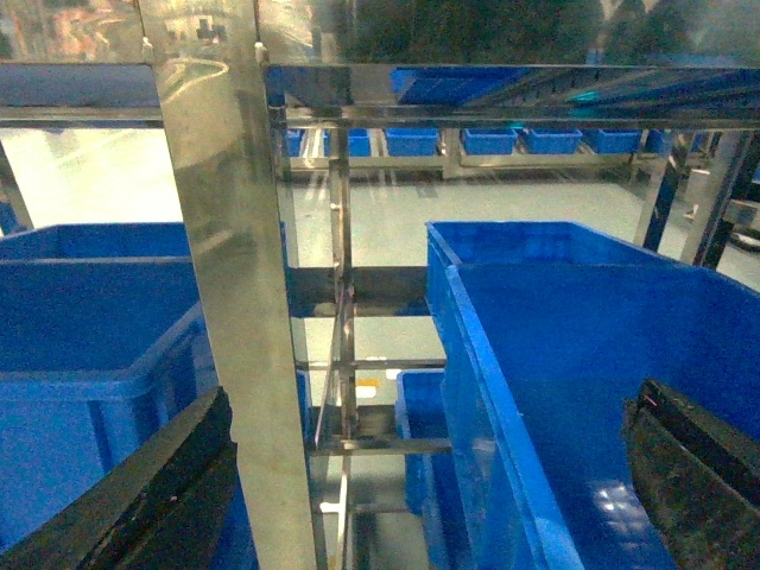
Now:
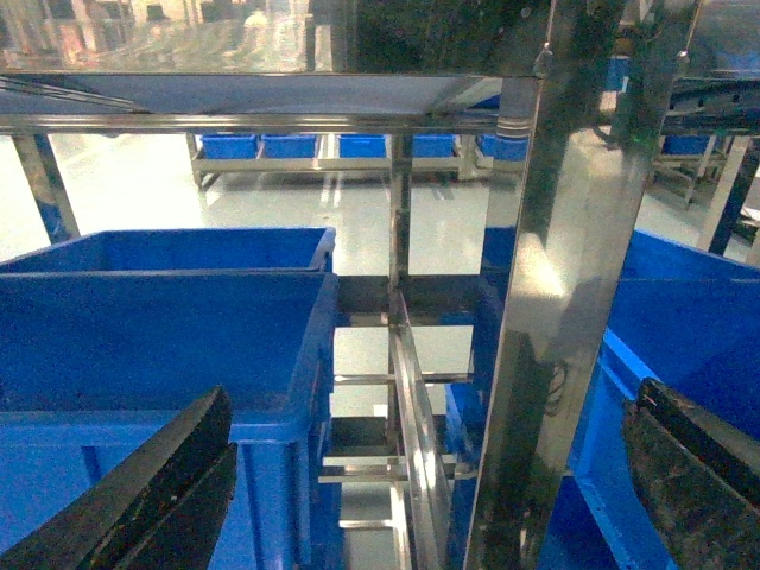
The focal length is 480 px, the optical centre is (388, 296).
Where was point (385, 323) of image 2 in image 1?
[331, 313]
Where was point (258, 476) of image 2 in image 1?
[109, 432]
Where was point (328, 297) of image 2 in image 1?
hidden
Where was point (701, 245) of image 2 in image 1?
[637, 238]
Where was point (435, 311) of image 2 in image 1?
[380, 302]
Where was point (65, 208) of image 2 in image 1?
[18, 204]
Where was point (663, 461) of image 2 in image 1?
on the gripper
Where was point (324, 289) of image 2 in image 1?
hidden
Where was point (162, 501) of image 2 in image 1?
on the gripper
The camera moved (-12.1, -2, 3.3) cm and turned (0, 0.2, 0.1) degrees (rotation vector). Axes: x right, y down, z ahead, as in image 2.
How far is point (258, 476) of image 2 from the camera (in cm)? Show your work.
Match in image 1: (109, 432)
Lens distortion: small
With the camera's turn undone = (109, 432) rotated by (0, -0.2, -0.1) degrees = (107, 433)
Parallax in x = 107 − 258 = -151 px
Pixels from centre = 107 − 388 = -281 px
Depth = (focal length × move right − pixels from centre × move ahead) / parallax = (480 × (-12.1) − (-281) × 3.3) / (-151) = (-5808 − (-927.3)) / (-151) = -4880.7 / (-151) = 32.3 cm
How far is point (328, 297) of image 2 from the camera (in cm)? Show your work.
Match in image 1: hidden, so can't triangulate
Depth by eye ≈ 52.2 cm
